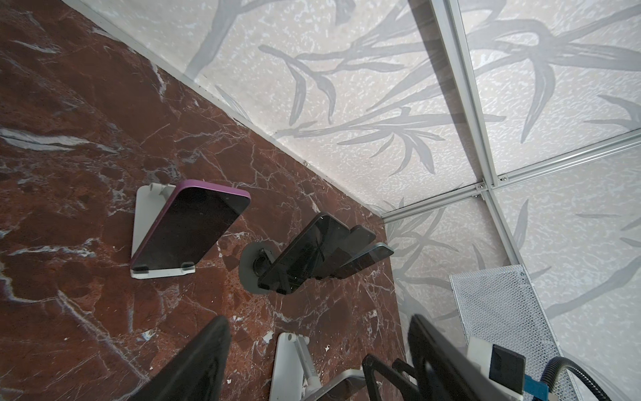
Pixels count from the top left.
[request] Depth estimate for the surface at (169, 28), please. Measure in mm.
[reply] Close to 357 mm.
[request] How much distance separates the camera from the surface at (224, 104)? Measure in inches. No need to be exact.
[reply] Close to 18 in.
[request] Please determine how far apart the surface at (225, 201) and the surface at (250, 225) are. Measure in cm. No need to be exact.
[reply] Close to 19 cm.
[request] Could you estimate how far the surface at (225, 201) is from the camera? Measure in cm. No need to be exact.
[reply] About 22 cm from the camera.
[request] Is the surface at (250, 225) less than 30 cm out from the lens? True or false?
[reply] False.
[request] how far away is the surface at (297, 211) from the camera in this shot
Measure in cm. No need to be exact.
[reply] Looks like 52 cm.
